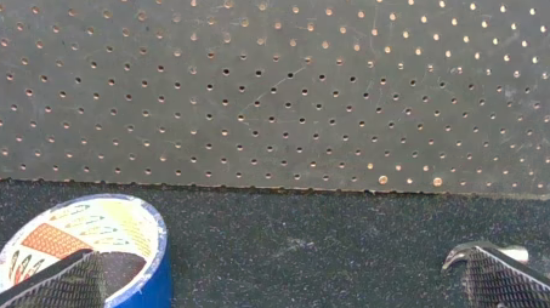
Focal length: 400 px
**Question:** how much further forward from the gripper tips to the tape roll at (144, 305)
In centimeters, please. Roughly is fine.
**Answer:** 7 centimeters more.

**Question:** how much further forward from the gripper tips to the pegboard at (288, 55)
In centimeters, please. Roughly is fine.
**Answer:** 23 centimeters more.

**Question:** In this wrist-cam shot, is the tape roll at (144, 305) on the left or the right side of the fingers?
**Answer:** Left!

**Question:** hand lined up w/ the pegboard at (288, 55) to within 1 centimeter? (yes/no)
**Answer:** no

